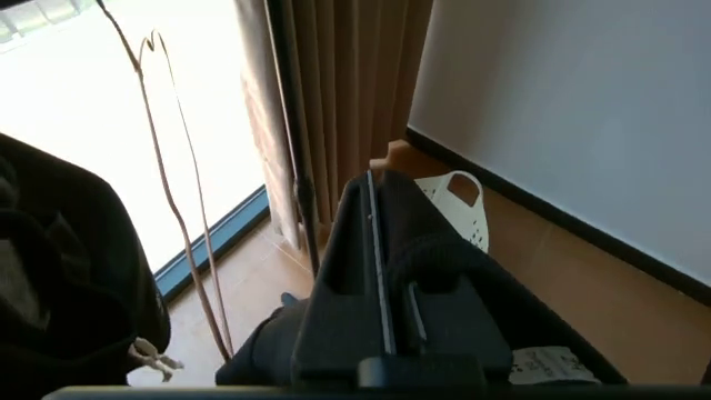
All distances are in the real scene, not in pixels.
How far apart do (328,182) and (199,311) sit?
64.2 cm

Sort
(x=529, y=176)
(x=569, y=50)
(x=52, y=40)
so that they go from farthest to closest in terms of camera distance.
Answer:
(x=529, y=176) > (x=569, y=50) > (x=52, y=40)

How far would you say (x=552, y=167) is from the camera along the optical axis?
1.424 metres

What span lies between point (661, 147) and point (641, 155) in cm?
5.7

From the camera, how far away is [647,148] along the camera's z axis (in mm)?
1174

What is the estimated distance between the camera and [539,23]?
1162 millimetres

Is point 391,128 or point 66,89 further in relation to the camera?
point 391,128

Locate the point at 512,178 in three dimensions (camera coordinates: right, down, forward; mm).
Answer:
(700, -92, 1579)

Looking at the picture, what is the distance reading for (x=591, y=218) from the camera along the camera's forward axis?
1450 millimetres

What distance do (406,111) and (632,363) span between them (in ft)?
4.139

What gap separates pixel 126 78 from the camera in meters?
0.904

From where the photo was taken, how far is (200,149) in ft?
3.969

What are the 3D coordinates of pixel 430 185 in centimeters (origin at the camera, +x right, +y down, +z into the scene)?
(27.8, -5.2, 129.0)

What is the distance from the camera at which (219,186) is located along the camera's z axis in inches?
53.32

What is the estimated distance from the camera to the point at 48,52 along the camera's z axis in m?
0.758

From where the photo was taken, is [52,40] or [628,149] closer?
[52,40]

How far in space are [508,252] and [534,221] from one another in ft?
0.721

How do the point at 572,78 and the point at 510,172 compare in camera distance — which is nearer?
the point at 572,78

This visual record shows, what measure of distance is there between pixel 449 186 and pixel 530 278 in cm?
48.8

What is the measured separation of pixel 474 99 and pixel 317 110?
0.744 m

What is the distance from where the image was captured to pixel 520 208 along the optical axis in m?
1.615

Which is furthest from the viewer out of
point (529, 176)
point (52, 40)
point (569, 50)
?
point (529, 176)

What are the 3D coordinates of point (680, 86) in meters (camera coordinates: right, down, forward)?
(0.936, -0.323, 1.029)
